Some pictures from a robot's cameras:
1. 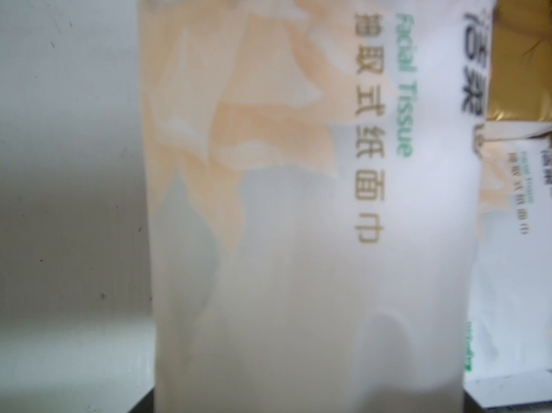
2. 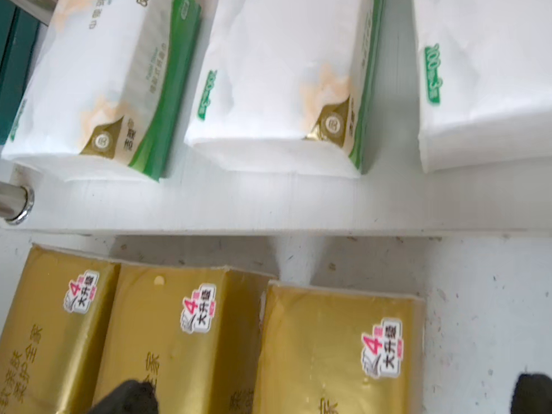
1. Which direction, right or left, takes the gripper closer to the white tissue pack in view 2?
Right
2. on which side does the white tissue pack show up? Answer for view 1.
Right
